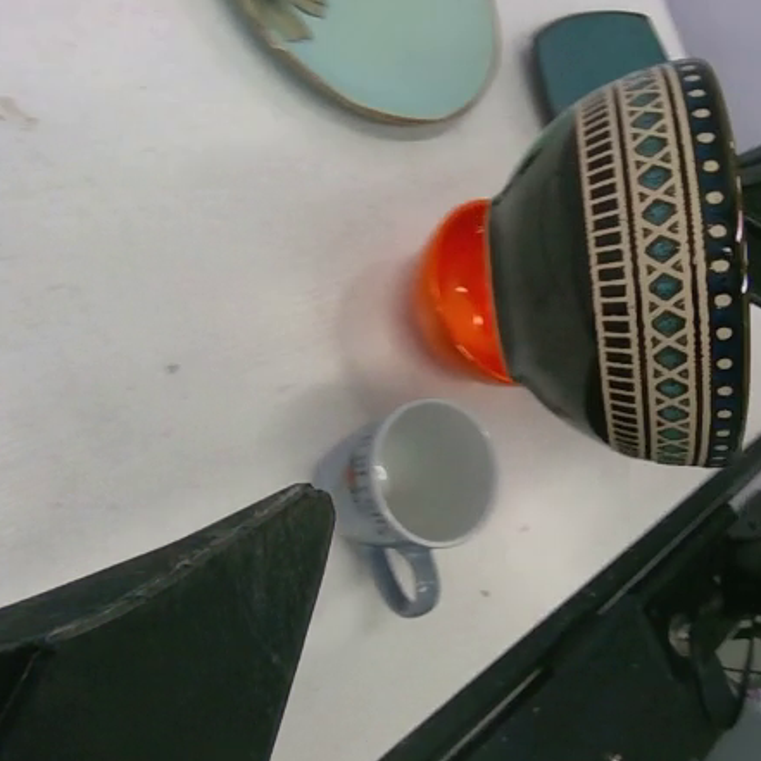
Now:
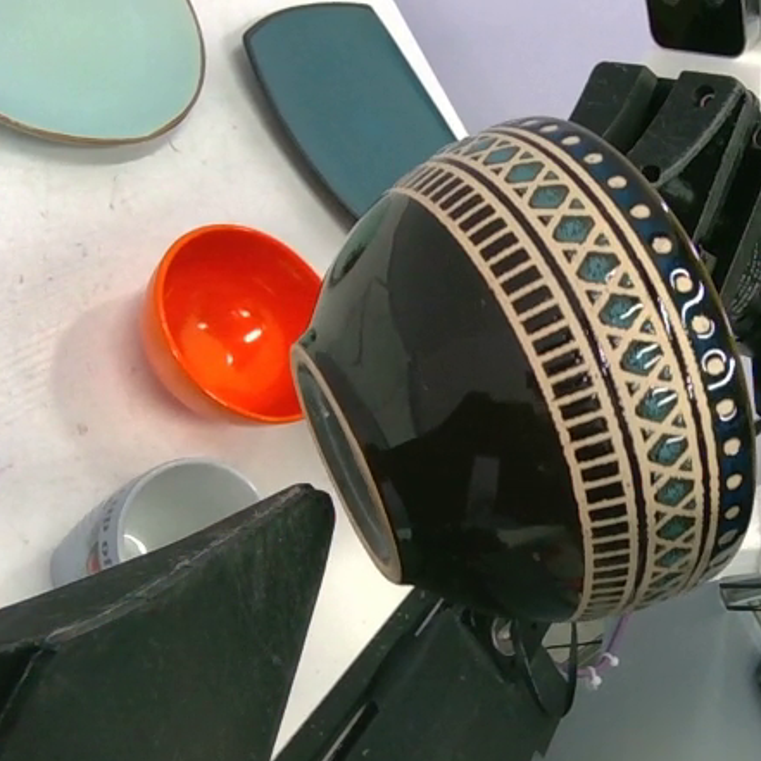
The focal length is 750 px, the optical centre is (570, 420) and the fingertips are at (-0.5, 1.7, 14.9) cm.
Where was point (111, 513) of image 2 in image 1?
[370, 436]
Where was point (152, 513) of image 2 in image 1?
[404, 442]
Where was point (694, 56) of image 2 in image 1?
out of view
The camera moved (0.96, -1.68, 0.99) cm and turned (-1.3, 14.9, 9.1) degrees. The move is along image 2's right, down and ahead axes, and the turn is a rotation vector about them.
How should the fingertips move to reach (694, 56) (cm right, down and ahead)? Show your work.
In image 1: out of view, so can't triangulate
Depth ≈ 26.3 cm
Right of the camera = (x − centre x) × depth / focal length = (694 − 570) × 26.3 / 750 = 4.3 cm
Down from the camera = (y − centre y) × depth / focal length = (56 − 420) × 26.3 / 750 = -12.8 cm
From the fingertips = (right, down, depth) − fingertips = (4.3, -12.8, 26.3) − (-0.5, 1.7, 14.9) = (4.8, -14.5, 11.4) cm
If I closed now, would that point be between the fingertips? no
